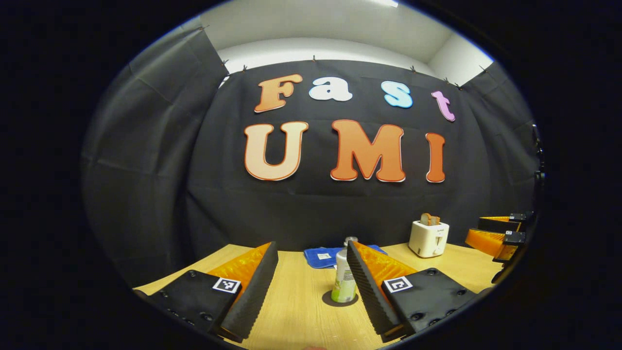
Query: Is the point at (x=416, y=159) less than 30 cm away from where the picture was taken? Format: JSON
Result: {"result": false}
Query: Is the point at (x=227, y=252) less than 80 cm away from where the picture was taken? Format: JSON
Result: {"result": true}
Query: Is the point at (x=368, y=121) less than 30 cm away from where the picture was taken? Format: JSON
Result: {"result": false}
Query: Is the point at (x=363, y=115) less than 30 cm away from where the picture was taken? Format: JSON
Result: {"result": false}
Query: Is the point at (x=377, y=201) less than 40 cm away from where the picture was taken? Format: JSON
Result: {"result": false}
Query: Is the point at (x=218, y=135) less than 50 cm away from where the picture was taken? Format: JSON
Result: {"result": false}
